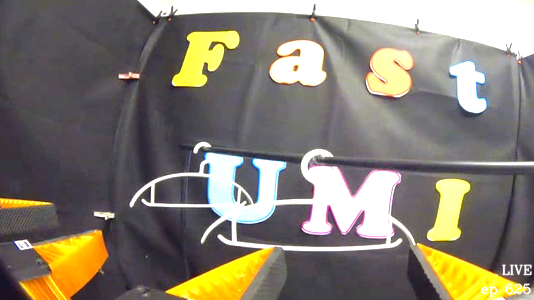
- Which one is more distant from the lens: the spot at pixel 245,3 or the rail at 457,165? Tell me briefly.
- The spot at pixel 245,3, I'd say.
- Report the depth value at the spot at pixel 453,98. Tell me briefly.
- 848 mm.
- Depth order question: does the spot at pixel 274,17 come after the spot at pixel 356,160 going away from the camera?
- yes
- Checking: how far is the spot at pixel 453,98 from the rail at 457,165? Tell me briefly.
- Best guess: 848 mm.
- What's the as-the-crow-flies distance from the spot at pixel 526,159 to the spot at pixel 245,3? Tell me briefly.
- Best guess: 1931 mm.
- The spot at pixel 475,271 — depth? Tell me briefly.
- Roughly 79 mm.
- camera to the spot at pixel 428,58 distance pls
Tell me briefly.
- Close to 891 mm.
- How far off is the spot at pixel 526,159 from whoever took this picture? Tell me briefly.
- About 718 mm from the camera.
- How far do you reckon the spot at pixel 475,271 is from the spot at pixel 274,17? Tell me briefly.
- I get 1239 mm.
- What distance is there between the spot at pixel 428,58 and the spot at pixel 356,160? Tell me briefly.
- They're about 896 mm apart.
